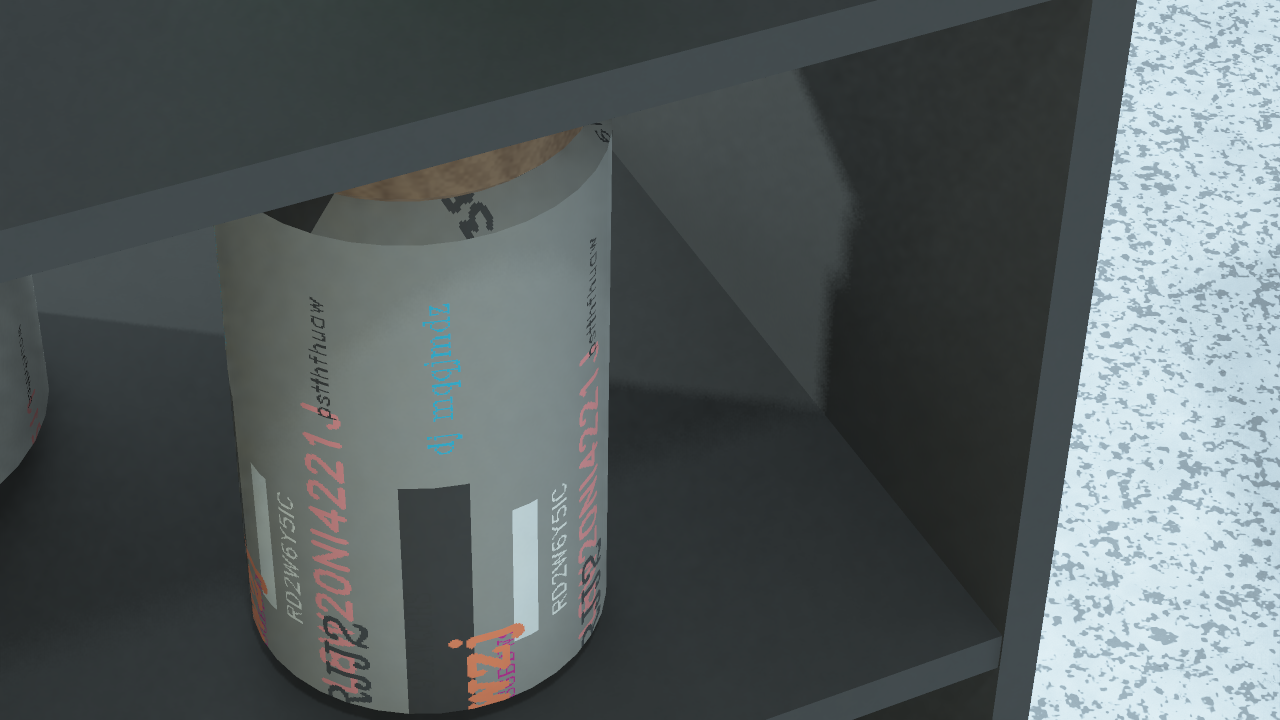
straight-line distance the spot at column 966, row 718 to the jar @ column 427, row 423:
0.15m
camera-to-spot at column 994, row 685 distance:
0.55m
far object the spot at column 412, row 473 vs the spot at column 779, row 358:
the spot at column 779, row 358
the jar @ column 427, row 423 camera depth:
0.47m
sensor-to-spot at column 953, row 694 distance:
0.57m
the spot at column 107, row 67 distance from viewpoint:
0.41m
